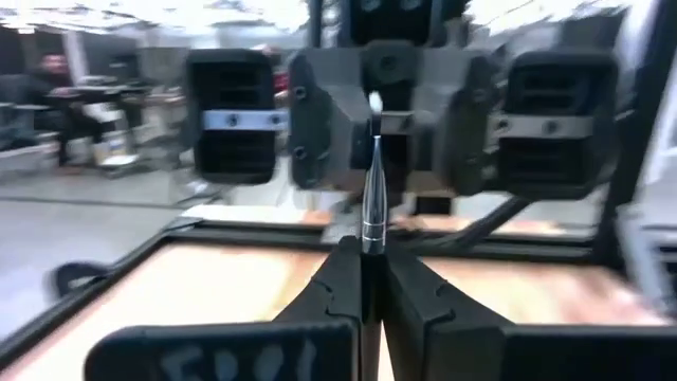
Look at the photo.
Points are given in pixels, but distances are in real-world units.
> how far apart the spot at (61,125) and the spot at (198,309)
Round it. Say it as you would aloud.
Four hundred eighteen centimetres.
> Find the distance between the spot at (84,50) and the camera. Round it. Say it as you would aloud.
Three hundred forty-nine centimetres.
> What's the distance to the spot at (91,71) from the camera position? Round it. Say it as you would aloud.
Three hundred fifty-seven centimetres.
